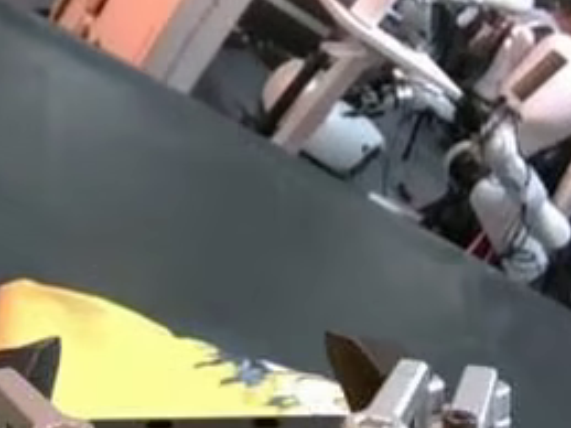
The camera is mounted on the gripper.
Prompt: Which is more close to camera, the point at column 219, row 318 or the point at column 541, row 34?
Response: the point at column 219, row 318

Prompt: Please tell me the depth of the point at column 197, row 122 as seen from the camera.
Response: 0.596m

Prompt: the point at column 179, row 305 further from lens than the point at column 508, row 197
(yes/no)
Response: no

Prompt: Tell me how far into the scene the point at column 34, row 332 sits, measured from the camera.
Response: 0.281m

